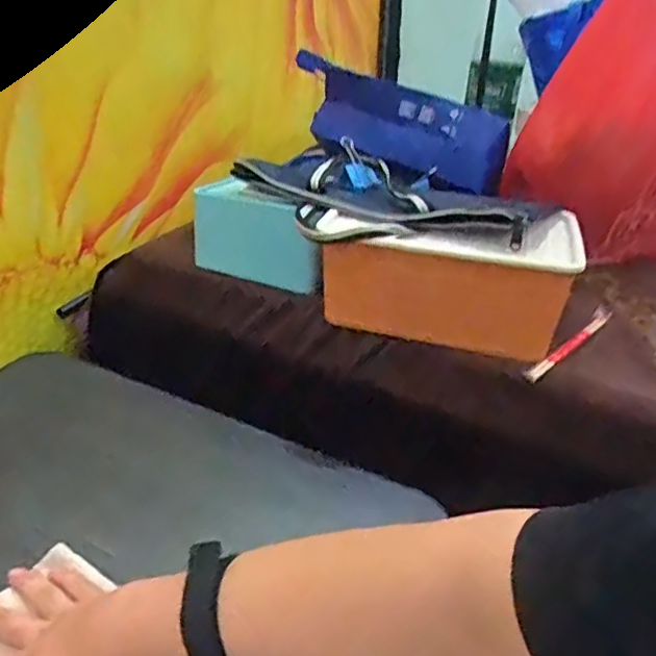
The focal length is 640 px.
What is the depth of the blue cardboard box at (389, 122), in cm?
93.9
